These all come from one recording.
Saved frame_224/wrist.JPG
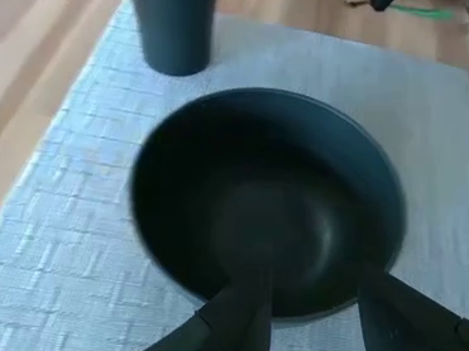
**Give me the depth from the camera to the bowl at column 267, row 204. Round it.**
About 29 centimeters.

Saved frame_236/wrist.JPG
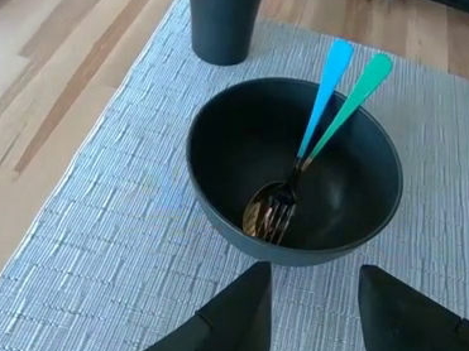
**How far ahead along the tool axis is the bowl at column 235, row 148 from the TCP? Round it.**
24 centimeters more.

